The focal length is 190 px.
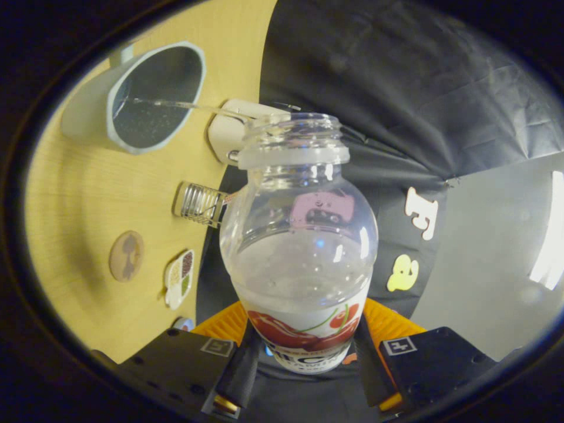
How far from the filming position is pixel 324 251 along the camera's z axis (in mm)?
66

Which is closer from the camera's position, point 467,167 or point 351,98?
point 351,98

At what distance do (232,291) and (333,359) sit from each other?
0.755 meters

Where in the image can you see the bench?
(84, 194)

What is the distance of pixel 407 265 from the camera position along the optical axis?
37.62 inches

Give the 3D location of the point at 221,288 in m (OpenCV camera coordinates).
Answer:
(-0.272, 0.367, 0.736)

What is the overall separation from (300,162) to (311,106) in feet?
3.238

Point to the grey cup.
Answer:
[157,93]

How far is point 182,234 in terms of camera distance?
44.4 centimetres

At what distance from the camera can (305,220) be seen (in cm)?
6.7

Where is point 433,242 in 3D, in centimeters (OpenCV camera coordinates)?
(105.5, 24.3, 103.0)

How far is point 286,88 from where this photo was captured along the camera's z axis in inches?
29.45

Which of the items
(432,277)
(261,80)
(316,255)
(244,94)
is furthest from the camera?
(432,277)

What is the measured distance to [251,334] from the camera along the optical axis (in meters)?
0.084

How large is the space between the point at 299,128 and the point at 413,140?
1182 millimetres

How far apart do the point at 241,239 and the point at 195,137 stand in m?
0.394

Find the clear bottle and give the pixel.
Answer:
[300, 247]

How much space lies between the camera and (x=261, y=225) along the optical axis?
70 mm

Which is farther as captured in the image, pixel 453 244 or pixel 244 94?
pixel 453 244

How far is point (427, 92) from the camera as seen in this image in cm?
50.3
